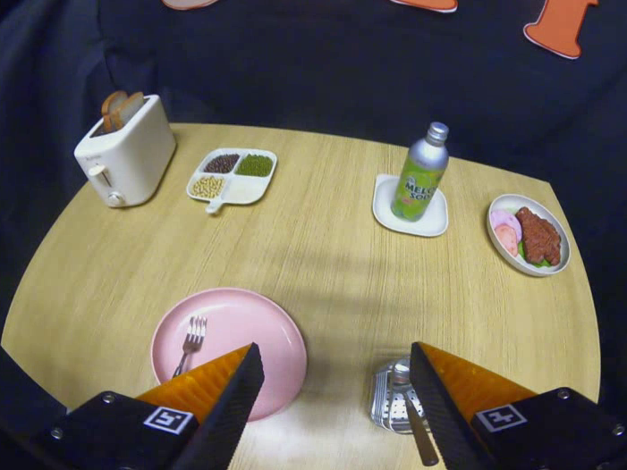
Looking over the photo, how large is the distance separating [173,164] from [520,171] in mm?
884

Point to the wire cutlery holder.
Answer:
(390,403)

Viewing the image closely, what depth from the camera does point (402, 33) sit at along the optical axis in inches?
17.38

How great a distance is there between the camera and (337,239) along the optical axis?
45.5 cm

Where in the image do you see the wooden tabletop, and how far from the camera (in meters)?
(331, 276), 0.415 meters

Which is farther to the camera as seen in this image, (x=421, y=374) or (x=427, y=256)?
(x=427, y=256)

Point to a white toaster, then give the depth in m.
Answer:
[126, 153], 0.396 m

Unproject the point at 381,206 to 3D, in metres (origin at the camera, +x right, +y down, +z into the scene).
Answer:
(0.116, -0.056, 0.491)

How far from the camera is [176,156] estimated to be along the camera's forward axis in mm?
587

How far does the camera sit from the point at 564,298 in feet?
1.200

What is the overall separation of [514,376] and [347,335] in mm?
259

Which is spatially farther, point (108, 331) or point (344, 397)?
point (108, 331)

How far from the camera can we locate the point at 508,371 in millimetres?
301

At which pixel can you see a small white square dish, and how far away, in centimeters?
(381,208), 48.9 centimeters

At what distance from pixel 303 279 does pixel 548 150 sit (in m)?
0.732

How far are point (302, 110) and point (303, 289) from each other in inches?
21.24

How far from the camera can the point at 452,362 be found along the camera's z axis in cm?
11.1

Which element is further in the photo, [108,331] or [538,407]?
[108,331]

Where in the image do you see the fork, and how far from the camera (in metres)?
[191, 341], 0.338 metres

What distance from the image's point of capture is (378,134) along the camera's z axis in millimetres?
695

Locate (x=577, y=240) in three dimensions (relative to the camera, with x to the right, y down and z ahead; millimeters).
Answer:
(882, 24, 688)

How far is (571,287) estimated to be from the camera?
14.93 inches

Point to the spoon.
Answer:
[418, 432]
